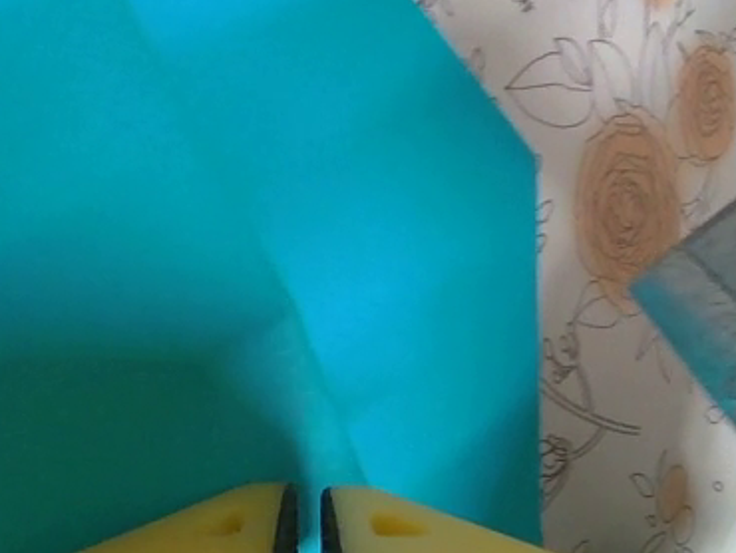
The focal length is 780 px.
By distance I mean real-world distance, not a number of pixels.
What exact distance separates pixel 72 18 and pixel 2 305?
31 mm

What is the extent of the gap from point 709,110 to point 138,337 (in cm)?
15.1

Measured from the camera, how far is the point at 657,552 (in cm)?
17.8

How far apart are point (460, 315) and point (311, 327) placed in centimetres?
3.0

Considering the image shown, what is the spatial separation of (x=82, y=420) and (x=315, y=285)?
0.037m

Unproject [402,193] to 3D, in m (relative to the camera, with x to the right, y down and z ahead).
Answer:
(0.005, -0.013, 0.118)

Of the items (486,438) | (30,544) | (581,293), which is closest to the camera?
(30,544)

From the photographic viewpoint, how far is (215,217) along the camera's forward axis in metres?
0.092

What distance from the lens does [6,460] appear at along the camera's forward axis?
0.078 m

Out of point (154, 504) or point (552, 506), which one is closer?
point (154, 504)

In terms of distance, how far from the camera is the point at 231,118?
9.8 cm

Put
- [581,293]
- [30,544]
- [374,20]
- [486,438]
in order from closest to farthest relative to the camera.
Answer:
[30,544] < [374,20] < [486,438] < [581,293]

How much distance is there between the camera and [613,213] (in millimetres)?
160

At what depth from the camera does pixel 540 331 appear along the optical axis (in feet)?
0.477

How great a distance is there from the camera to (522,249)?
0.137 m

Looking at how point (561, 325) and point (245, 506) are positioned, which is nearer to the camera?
point (245, 506)

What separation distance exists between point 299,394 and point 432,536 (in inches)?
1.15

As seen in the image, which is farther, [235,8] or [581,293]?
[581,293]

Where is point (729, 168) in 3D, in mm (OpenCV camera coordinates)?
(86, -26, 193)

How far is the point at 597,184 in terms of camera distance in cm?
15.5

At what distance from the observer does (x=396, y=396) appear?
119mm

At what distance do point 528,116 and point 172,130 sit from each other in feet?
0.242

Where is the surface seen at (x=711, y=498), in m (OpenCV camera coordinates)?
(0.081, 0.052, 0.194)
